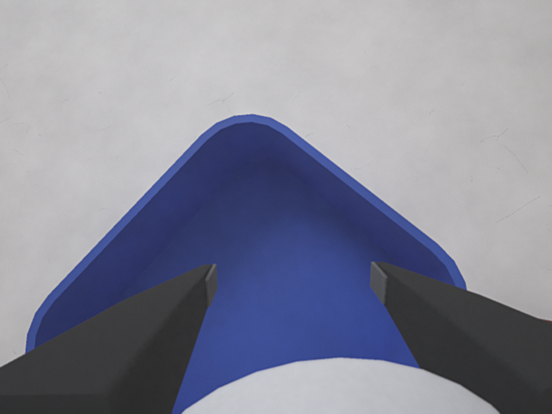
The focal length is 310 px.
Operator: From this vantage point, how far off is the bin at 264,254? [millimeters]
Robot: 287 millimeters
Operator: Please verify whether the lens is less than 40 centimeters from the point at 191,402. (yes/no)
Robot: Yes
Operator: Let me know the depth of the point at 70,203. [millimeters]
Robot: 317 millimeters
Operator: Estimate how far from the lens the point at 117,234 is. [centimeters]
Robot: 21.5 centimeters
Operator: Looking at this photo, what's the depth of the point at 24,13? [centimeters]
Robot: 37.4 centimeters
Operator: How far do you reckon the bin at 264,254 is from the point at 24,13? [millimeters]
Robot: 418 millimeters
